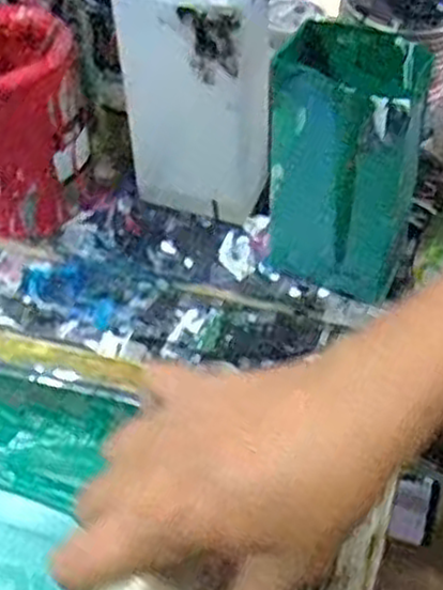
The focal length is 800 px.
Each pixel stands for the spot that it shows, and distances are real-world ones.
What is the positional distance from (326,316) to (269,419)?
0.282 metres

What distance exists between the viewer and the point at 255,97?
540 mm

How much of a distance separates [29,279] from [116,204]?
0.088m

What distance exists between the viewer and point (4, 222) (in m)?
0.629

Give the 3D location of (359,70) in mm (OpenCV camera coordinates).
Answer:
(87, -142, 489)

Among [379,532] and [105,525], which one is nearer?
[105,525]

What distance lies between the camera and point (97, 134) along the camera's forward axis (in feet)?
2.258

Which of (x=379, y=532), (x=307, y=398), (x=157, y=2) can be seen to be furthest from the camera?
(x=157, y=2)

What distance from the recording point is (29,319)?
24.15 inches

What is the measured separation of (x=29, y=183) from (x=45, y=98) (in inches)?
2.67

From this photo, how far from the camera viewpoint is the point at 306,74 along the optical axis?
0.475 metres

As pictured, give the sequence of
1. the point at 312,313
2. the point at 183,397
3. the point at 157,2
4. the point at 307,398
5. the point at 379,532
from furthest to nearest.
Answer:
the point at 312,313
the point at 157,2
the point at 379,532
the point at 183,397
the point at 307,398

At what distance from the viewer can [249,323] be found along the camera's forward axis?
1.946 feet

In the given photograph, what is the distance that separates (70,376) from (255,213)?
206mm

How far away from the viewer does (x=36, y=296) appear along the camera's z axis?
62.5cm

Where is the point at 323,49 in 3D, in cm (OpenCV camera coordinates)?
(6.3, -15.3, 48.4)

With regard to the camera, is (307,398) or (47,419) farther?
(47,419)

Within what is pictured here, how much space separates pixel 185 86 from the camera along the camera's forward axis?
55.5 cm

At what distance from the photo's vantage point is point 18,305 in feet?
2.042

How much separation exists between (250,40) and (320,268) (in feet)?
0.557

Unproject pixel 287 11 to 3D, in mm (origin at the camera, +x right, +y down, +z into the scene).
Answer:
(56, -246, 668)

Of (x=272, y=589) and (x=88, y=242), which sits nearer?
(x=272, y=589)

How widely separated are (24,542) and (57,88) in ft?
0.977
